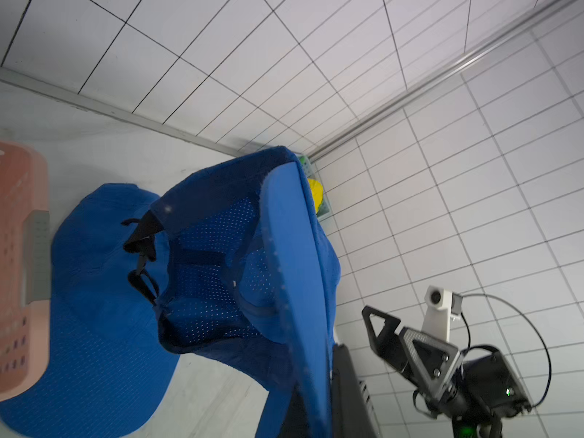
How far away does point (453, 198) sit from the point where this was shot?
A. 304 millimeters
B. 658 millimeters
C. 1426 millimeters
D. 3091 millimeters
B
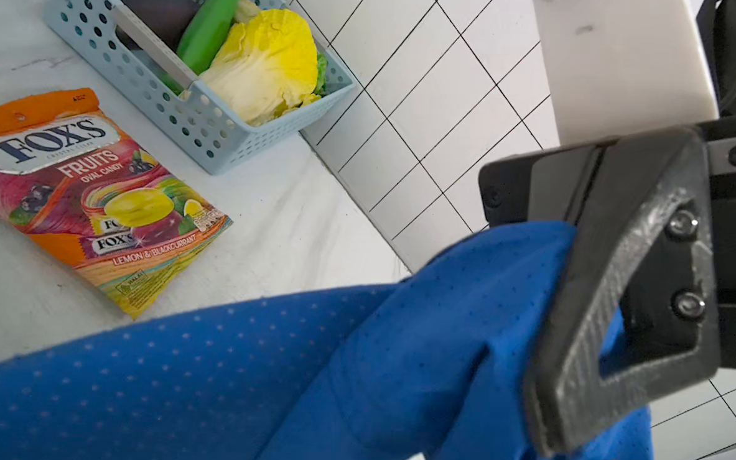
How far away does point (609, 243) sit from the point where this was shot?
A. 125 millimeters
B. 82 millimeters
B
